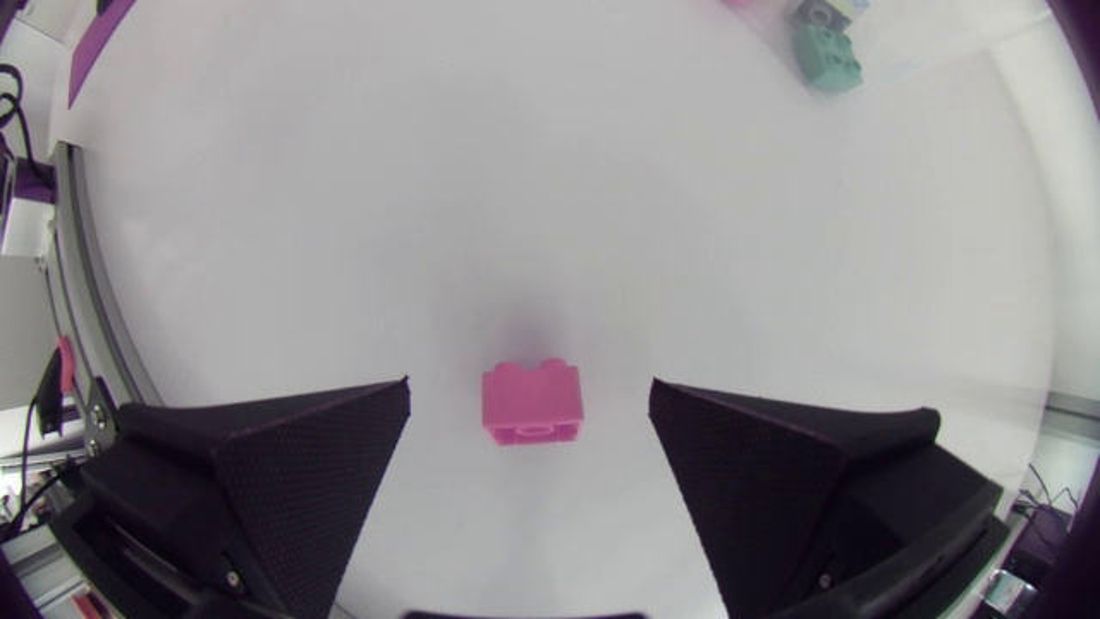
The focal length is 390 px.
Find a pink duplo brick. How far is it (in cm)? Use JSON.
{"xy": [533, 411], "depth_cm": 11.4}
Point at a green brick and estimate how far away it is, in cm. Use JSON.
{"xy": [831, 67], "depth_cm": 13.0}
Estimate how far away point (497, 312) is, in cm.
15.1
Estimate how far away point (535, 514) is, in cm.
15.0
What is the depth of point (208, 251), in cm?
15.3
